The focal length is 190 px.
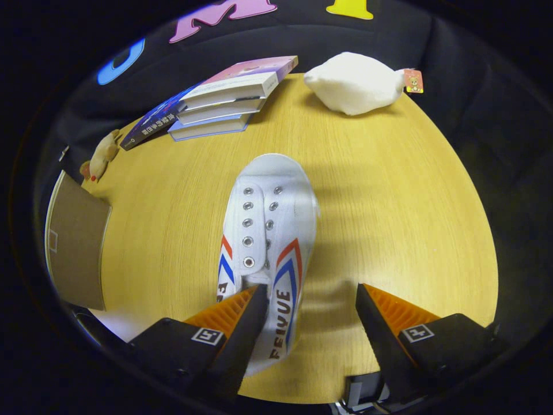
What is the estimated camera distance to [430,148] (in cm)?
21.7

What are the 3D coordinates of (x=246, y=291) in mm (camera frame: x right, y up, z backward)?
(-26, -72, -129)

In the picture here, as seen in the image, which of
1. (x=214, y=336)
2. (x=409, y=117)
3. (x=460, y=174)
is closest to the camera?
(x=214, y=336)

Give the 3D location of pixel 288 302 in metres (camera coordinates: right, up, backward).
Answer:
(0.006, -0.081, -0.125)

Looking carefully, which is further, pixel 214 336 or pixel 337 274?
pixel 337 274

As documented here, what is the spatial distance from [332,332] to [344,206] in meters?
0.151

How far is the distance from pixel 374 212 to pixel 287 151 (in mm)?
152

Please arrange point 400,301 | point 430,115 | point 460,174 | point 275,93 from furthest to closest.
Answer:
point 430,115 → point 275,93 → point 460,174 → point 400,301

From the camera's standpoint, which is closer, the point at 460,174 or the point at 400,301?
the point at 400,301

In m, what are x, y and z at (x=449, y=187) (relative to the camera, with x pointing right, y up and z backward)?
(0.230, 0.036, -0.176)

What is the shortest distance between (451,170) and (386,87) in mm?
180

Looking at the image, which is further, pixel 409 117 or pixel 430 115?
pixel 430 115

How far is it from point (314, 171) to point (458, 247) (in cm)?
20.9

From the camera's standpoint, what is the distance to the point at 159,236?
0.756 feet

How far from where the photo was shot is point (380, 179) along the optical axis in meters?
0.203

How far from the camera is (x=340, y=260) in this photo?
0.166 metres

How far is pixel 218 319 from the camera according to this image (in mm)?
92

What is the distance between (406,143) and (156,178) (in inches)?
17.01

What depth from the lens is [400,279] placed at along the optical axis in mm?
140

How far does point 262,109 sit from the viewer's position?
342 mm

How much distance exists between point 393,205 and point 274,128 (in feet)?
0.753

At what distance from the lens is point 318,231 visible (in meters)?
0.185

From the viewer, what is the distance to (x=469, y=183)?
0.171 metres
